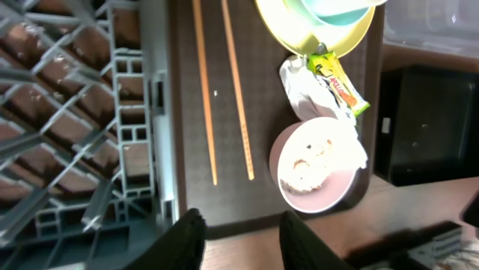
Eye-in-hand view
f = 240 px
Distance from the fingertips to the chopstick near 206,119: 7.9 inches.
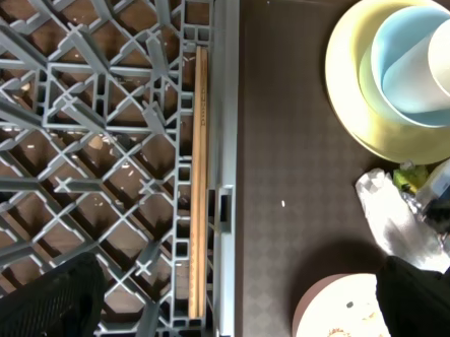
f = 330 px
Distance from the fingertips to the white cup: 10.2 inches.
